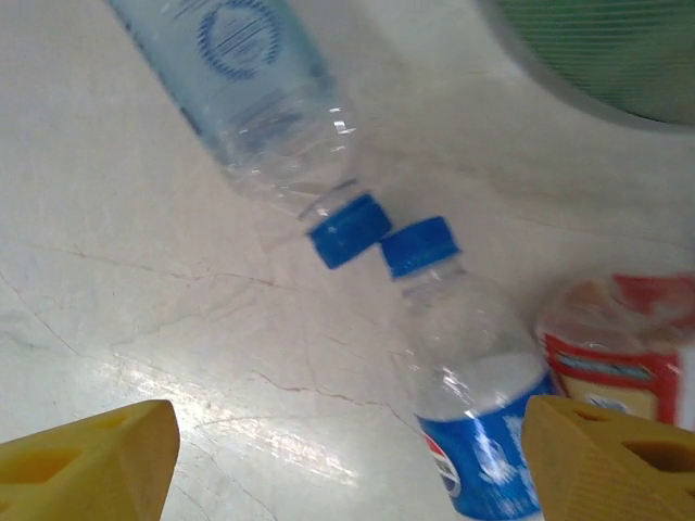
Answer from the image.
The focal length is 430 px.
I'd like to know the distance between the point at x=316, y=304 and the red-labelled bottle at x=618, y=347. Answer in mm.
124 mm.
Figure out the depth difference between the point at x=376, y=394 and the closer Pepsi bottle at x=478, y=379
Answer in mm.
52 mm.
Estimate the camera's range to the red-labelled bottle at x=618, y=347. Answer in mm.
144 mm.
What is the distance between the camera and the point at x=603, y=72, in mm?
163 mm.
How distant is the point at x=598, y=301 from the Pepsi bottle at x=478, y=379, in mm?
60 mm.
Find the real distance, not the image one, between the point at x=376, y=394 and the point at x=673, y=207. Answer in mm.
166 mm.
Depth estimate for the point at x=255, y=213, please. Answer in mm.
206 mm.
